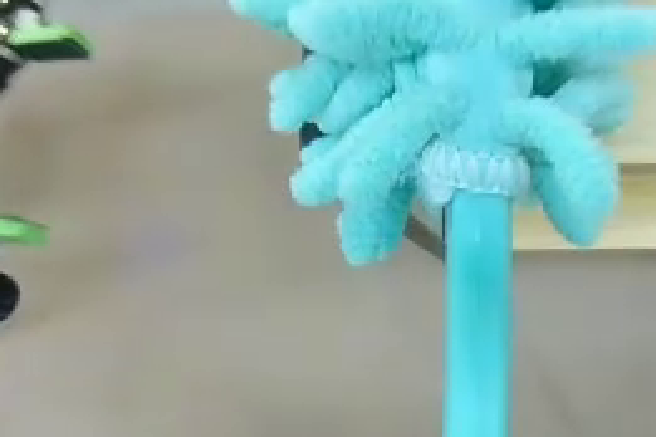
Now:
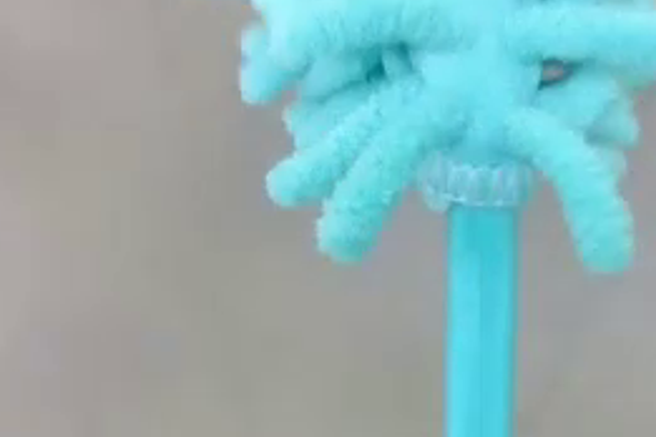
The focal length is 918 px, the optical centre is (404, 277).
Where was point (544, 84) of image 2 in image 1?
moved
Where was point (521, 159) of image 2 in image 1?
moved
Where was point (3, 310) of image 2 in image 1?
out of view
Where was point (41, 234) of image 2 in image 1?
out of view
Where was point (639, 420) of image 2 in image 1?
out of view
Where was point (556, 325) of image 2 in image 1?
out of view
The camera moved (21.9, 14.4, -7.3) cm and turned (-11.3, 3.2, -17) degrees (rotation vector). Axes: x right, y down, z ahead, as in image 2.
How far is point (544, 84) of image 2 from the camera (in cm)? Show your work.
Match in image 1: it moved, so can't triangulate
Depth by eye ≈ 12.6 cm
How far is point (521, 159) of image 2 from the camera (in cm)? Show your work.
Match in image 1: it moved, so can't triangulate
Depth by eye ≈ 12.6 cm
